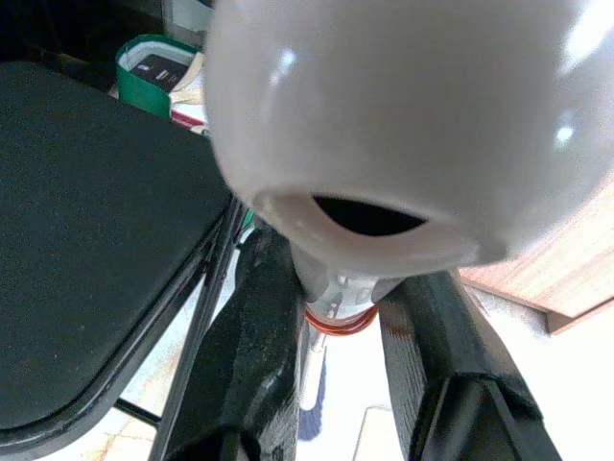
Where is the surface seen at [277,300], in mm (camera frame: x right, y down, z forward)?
(-6, 12, 69)

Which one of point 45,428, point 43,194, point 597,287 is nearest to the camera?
point 45,428

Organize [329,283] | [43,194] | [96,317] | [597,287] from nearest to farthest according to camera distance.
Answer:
[329,283] < [96,317] < [43,194] < [597,287]

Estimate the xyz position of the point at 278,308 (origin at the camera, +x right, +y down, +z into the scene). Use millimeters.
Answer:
(-6, 13, 67)

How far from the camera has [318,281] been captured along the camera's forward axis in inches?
2.84

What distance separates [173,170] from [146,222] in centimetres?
8.0

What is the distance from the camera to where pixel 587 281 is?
772mm

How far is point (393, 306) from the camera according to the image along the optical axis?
77 mm

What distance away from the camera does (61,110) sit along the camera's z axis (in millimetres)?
465

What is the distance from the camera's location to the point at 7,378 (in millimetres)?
287

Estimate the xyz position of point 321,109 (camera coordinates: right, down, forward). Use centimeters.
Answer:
(0.1, -1.5, 4.9)

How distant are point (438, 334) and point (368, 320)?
32mm

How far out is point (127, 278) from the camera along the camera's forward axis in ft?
1.17

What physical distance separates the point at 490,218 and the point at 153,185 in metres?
0.43

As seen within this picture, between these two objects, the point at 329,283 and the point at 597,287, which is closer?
the point at 329,283

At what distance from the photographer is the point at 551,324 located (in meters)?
0.92

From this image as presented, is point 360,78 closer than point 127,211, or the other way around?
point 360,78

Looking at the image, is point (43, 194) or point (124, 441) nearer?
point (43, 194)

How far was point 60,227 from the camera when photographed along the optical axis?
36.9 cm

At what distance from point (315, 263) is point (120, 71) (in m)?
0.86

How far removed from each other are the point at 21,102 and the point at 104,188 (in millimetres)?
171

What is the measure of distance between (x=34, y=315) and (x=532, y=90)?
38.1 cm

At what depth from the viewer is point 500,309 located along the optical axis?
0.95 metres
